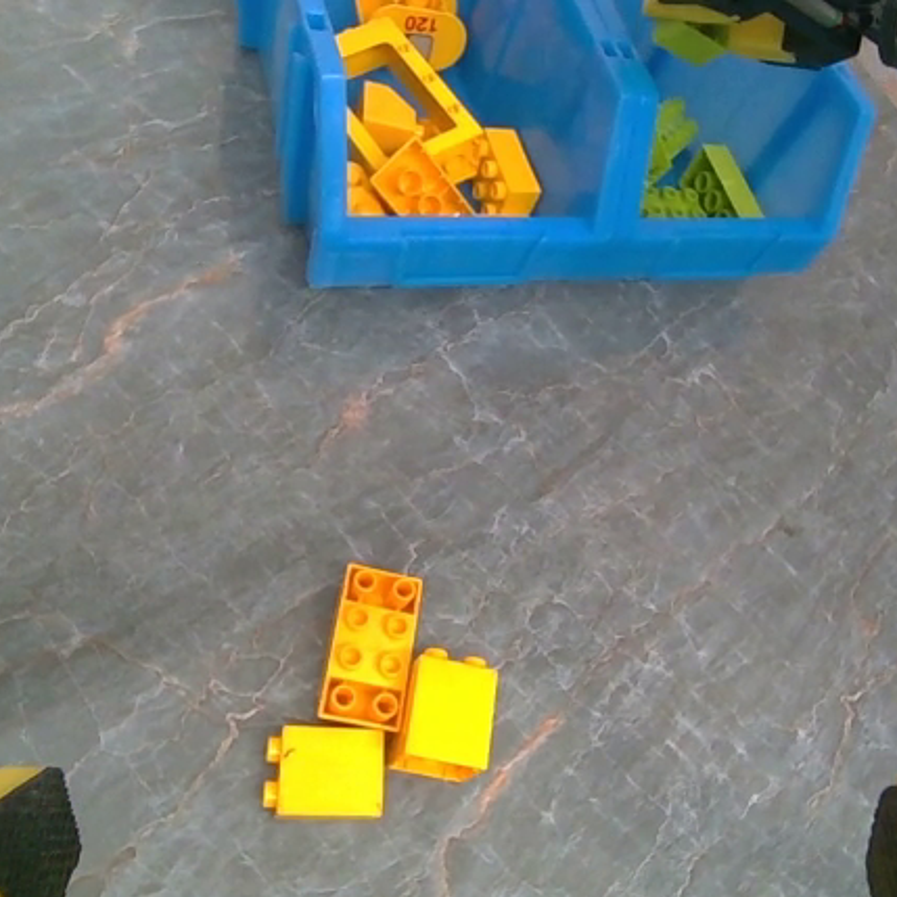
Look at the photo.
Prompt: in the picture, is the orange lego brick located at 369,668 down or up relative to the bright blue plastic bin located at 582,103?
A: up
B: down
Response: B: down

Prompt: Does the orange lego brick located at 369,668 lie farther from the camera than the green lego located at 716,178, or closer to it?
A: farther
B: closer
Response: B: closer

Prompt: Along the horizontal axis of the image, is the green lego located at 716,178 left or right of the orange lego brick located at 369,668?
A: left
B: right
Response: B: right

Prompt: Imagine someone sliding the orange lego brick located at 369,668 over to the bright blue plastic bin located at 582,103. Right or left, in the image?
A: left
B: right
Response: B: right

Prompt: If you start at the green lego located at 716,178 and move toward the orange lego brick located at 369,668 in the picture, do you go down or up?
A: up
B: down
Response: B: down

